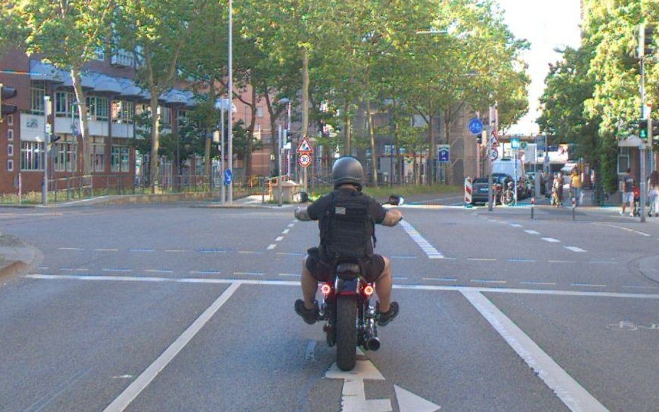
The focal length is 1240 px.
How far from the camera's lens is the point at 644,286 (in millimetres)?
16520

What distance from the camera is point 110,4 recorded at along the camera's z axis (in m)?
63.0

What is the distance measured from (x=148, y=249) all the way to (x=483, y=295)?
31.4ft

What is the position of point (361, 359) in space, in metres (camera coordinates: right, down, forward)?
(0.25, 1.14, 9.69)

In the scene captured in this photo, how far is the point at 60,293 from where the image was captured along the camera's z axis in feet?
50.5

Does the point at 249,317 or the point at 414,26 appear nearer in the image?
the point at 249,317

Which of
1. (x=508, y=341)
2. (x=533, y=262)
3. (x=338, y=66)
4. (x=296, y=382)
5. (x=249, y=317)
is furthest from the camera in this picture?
(x=338, y=66)

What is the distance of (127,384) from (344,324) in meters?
1.62

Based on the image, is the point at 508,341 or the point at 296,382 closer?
the point at 296,382

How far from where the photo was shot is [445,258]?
21.1 metres

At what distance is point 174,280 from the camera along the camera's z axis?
1703 centimetres

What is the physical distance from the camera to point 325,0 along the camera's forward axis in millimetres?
56708

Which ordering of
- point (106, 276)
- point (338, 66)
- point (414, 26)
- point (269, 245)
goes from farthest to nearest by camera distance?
point (414, 26), point (338, 66), point (269, 245), point (106, 276)

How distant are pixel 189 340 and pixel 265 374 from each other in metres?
2.01

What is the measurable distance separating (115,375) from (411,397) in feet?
7.72

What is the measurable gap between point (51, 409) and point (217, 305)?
595 cm

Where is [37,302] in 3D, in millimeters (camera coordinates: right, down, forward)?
(-3344, 1053, 14382)

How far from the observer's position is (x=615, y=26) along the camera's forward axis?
48863 mm

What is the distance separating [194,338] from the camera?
11199mm

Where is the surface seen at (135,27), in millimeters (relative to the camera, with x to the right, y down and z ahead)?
(-10710, -9405, 68287)

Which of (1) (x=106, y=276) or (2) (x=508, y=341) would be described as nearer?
(2) (x=508, y=341)

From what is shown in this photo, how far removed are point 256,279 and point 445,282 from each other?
259 centimetres

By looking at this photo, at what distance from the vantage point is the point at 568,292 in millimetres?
15609
